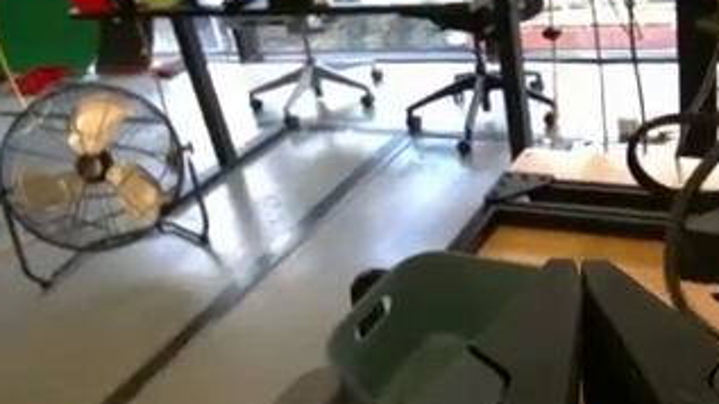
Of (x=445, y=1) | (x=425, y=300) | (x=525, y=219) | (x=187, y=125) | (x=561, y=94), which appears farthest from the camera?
(x=187, y=125)

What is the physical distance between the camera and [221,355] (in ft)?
6.969

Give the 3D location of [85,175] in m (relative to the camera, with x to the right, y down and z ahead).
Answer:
(-0.886, -0.092, 2.647)

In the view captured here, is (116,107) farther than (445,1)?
Yes

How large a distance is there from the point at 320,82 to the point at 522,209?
9.906 ft

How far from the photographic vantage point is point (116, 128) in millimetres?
2692

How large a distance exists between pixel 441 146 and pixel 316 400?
2471 millimetres

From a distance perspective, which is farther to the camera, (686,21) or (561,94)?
(561,94)

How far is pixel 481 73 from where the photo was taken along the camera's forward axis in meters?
3.053

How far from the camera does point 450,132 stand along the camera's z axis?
3.034 metres

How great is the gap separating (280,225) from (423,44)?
139.0 centimetres

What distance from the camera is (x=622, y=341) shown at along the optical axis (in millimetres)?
75

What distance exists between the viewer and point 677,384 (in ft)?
0.210

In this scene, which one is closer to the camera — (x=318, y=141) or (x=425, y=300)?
(x=425, y=300)

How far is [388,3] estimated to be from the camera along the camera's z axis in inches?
75.70

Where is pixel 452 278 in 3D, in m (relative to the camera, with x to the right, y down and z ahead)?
(0.077, 0.062, 0.599)

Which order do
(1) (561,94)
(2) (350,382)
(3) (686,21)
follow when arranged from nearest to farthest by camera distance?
(2) (350,382) < (3) (686,21) < (1) (561,94)

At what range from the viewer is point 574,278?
93 millimetres

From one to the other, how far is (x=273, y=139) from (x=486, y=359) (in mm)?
3347

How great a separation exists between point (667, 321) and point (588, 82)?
3.166 m

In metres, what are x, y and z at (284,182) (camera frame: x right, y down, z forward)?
(-0.275, -0.078, 2.975)

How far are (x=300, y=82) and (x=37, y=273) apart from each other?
1.408 metres

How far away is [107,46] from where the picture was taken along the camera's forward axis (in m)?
3.879
